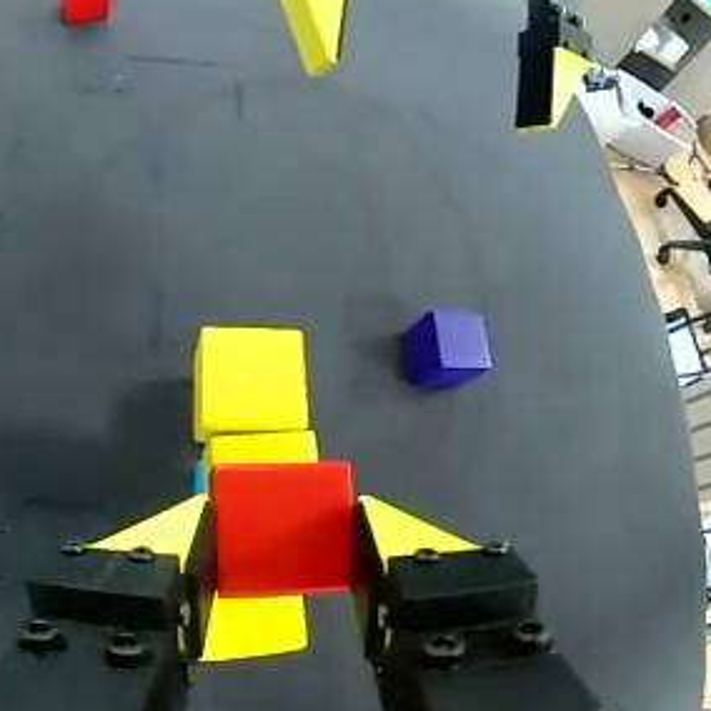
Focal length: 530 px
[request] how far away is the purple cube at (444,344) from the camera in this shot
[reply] 24.4 centimeters
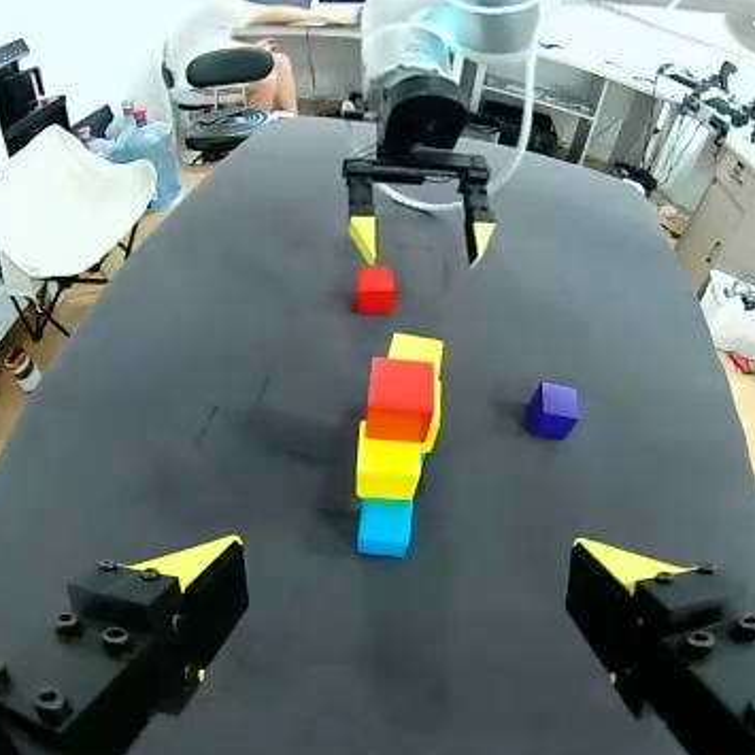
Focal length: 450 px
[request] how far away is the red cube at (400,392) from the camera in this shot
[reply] 20.9 centimeters
